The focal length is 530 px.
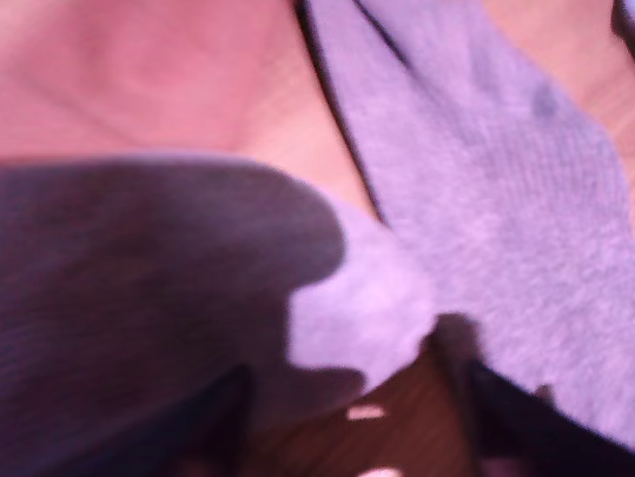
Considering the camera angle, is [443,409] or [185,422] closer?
[185,422]

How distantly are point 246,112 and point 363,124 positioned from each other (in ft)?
0.122

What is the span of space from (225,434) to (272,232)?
0.063 meters

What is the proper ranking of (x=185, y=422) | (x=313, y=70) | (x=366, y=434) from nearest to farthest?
1. (x=185, y=422)
2. (x=366, y=434)
3. (x=313, y=70)

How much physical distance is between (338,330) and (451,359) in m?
0.039

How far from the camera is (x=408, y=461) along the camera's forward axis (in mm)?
156

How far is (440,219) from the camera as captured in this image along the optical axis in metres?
0.173

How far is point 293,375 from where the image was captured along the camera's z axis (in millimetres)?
150

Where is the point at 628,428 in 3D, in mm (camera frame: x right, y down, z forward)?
(100, 61, 165)

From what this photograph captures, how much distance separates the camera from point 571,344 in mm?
166

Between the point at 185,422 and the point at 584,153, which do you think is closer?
the point at 185,422

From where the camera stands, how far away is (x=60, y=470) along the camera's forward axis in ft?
0.416

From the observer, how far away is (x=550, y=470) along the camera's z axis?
0.273ft

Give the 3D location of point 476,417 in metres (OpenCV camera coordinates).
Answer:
(0.036, 0.040, 0.118)

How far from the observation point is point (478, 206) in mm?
174

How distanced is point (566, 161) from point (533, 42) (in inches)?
2.12

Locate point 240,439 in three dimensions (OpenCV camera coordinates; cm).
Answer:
(-1.7, 4.5, 11.8)

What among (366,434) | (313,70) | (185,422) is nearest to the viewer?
(185,422)

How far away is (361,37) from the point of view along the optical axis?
0.176 m

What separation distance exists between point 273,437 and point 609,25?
0.655ft

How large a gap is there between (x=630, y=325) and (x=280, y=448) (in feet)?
0.402

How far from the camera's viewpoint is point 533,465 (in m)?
0.090
